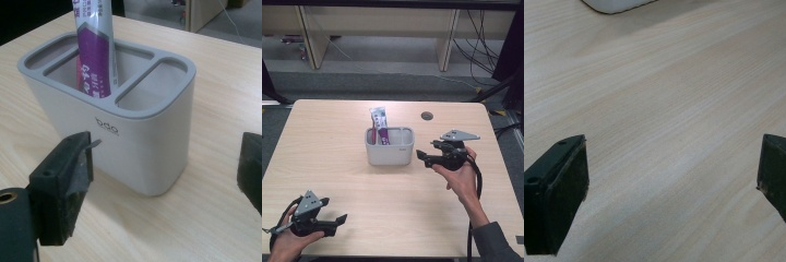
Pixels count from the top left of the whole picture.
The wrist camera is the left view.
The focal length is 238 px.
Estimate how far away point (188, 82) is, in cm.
16.2
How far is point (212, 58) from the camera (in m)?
0.39
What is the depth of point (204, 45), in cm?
41.8
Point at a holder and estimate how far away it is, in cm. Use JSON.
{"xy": [131, 135], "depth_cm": 16.0}
